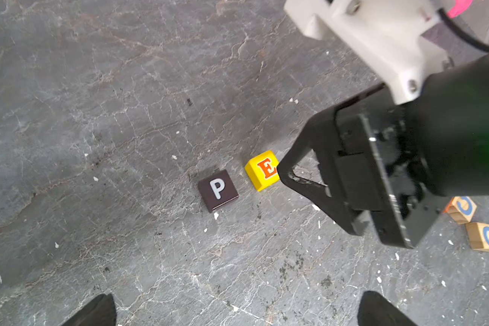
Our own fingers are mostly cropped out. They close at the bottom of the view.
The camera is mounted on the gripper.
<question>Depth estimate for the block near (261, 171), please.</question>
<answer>25.3 cm</answer>
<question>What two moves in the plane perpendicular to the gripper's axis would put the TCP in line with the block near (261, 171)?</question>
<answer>right: 2.4 cm, down: 2.9 cm</answer>
